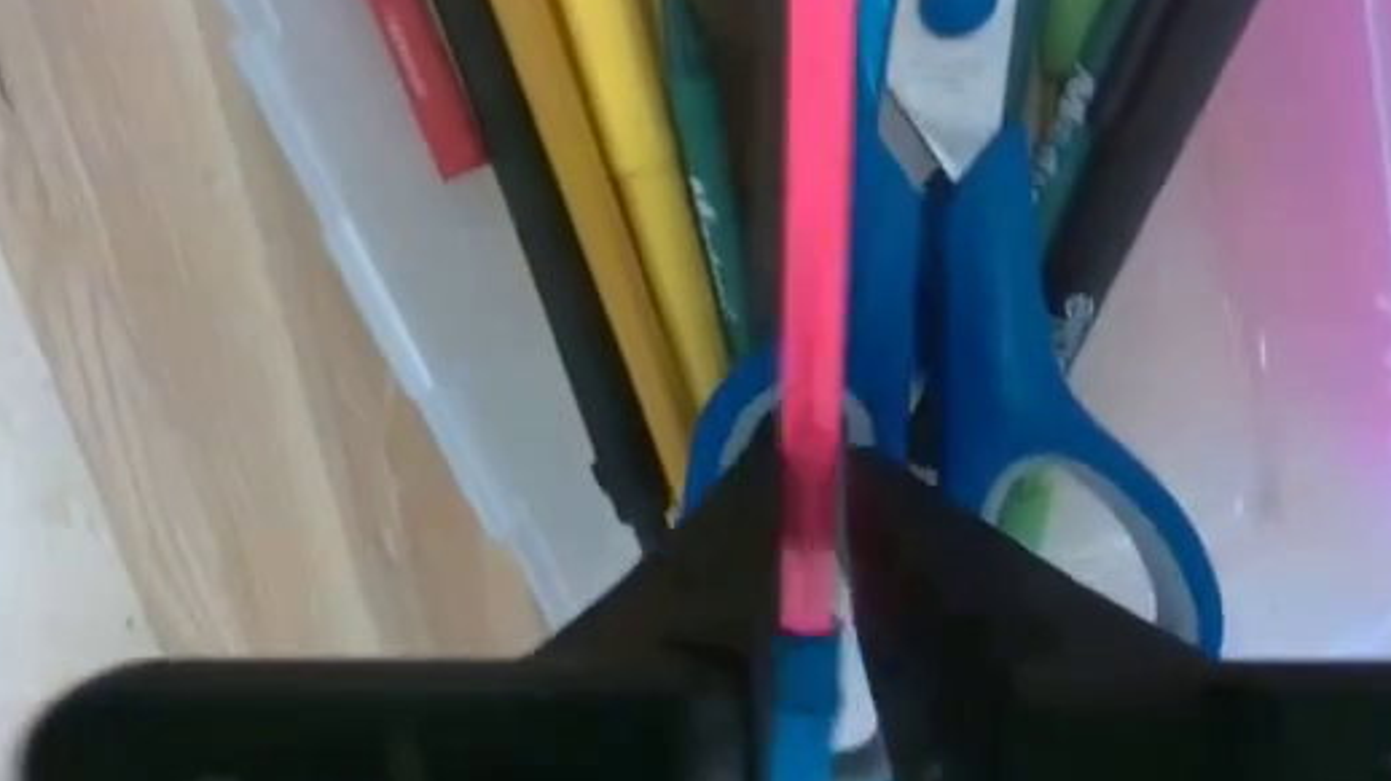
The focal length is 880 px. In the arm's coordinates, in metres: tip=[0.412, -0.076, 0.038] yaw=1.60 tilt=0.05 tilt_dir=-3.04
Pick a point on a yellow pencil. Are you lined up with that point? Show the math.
Yellow pencil: pixel (600, 111)
Going straight down, the gripper lands at: (790, 358)
Gap right in the picture ≈ -0.029 m
Gap up in the picture ≈ 0.043 m
Picture right, in the arm's axes = (cos(yaw), sin(yaw)) = (cos(1.60), sin(1.60)) = (-0.029, 1.000)
Picture up, in the arm's axes = (-sin(yaw), cos(yaw)) = (-1.000, -0.029)
Move = gap right × picture right + gap up × picture up = -0.029 × (-0.029, 1.000) + 0.043 × (-1.000, -0.029) = (-0.042, -0.030) m
Goal = tip + move = (0.412, -0.076) + (-0.042, -0.030) = (0.370, -0.106) m
Length of the move = √((-0.042)² + (-0.030)²) = 0.052 m
Lined up (within 0.02 m)? 0.052 ≥ 0.02, so no
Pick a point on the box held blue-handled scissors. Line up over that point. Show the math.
Box held blue-handled scissors: pixel (997, 352)
Going straight down, the gripper lands at: (790, 358)
Gap right in the picture ≈ 0.026 m
Gap up in the picture ≈ 0.012 m
Picture right, in the arm's axes = (cos(yaw), sin(yaw)) = (cos(1.60), sin(1.60)) = (-0.029, 1.000)
Picture up, in the arm's axes = (-sin(yaw), cos(yaw)) = (-1.000, -0.029)
Move = gap right × picture right + gap up × picture up = 0.026 × (-0.029, 1.000) + 0.012 × (-1.000, -0.029) = (-0.013, 0.026) m
Goal = tip + move = (0.412, -0.076) + (-0.013, 0.026) = (0.399, -0.050) m
Length of the move = √((-0.013)² + 0.026²) = 0.029 m
Lined up before moving (within 0.02 m)? 0.029 ≥ 0.02, so no
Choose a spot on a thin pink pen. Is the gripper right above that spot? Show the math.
Thin pink pen: pixel (814, 191)
Going straight down, the gripper lands at: (790, 358)
Gap right in the picture ≈ -0.001 m
Gap up in the picture ≈ 0.036 m
Picture right, in the arm's axes = (cos(yaw), sin(yaw)) = (cos(1.60), sin(1.60)) = (-0.029, 1.000)
Picture up, in the arm's axes = (-sin(yaw), cos(yaw)) = (-1.000, -0.029)
Move = gap right × picture right + gap up × picture up = -0.001 × (-0.029, 1.000) + 0.036 × (-1.000, -0.029) = (-0.036, -0.002) m
Goal = tip + move = (0.412, -0.076) + (-0.036, -0.002) = (0.376, -0.078) m
Length of the move = √((-0.036)² + (-0.002)²) = 0.036 m
Lined up (within 0.02 m)? 0.036 ≥ 0.02, so no
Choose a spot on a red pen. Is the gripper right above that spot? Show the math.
Red pen: pixel (396, 4)
Going straight down, the gripper lands at: (790, 358)
Gap right in the picture ≈ -0.059 m
Gap up in the picture ≈ 0.058 m
Picture right, in the arm's axes = (cos(yaw), sin(yaw)) = (cos(1.60), sin(1.60)) = (-0.029, 1.000)
Picture up, in the arm's axes = (-sin(yaw), cos(yaw)) = (-1.000, -0.029)
Move = gap right × picture right + gap up × picture up = -0.059 × (-0.029, 1.000) + 0.058 × (-1.000, -0.029) = (-0.056, -0.061) m
Goal = tip + move = (0.412, -0.076) + (-0.056, -0.061) = (0.356, -0.137) m
Length of the move = √((-0.056)² + (-0.061)²) = 0.083 m
Lined up (within 0.02 m)? 0.083 ≥ 0.02, so no
